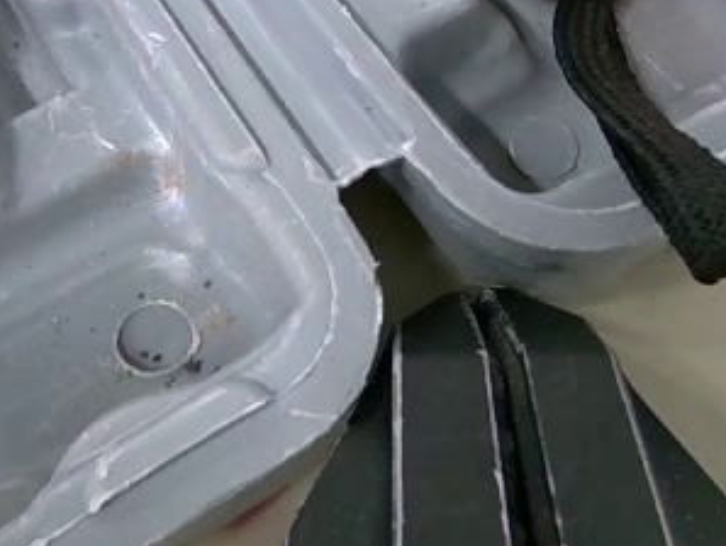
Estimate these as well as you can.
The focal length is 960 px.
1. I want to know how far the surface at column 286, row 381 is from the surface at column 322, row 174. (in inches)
0.8in.
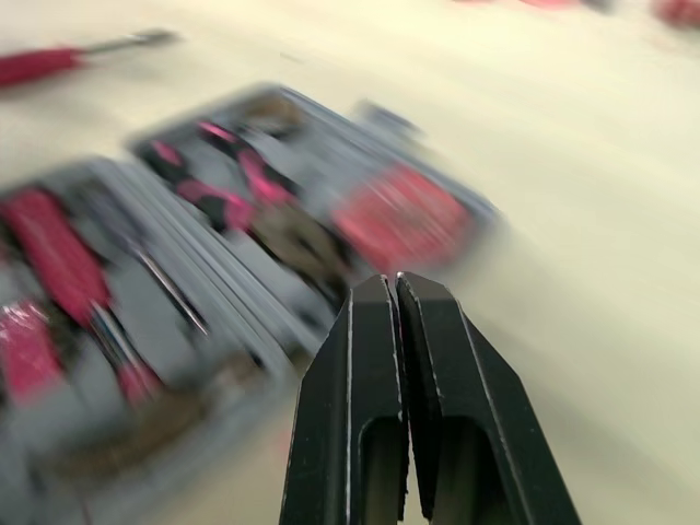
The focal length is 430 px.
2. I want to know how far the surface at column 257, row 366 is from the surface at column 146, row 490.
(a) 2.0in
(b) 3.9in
a
